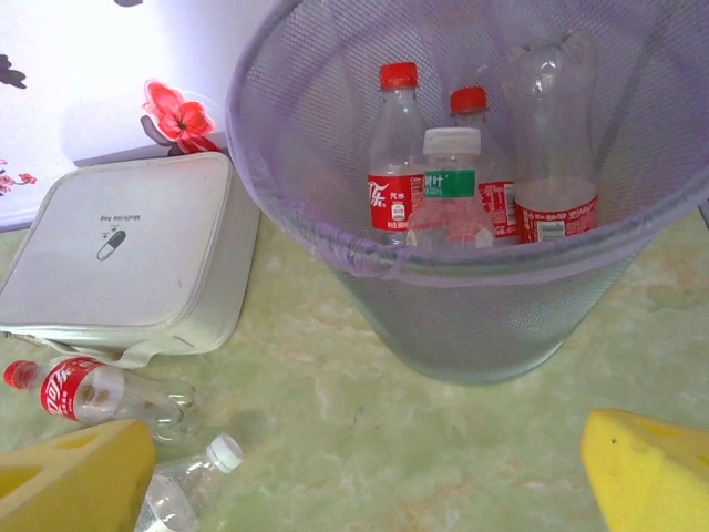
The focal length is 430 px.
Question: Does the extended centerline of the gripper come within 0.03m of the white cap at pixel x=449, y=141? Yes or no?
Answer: No.

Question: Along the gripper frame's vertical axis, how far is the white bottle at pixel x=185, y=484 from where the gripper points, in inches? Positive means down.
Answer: +11.7

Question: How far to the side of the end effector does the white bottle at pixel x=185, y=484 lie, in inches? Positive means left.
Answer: +6.7

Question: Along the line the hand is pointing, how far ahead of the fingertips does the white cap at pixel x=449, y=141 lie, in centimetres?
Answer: 24.1

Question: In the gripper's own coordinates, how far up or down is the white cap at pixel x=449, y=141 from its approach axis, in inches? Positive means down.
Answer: -1.0

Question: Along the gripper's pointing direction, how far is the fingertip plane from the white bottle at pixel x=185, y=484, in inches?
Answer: 8.7

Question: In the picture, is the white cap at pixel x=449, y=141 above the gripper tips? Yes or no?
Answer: Yes.

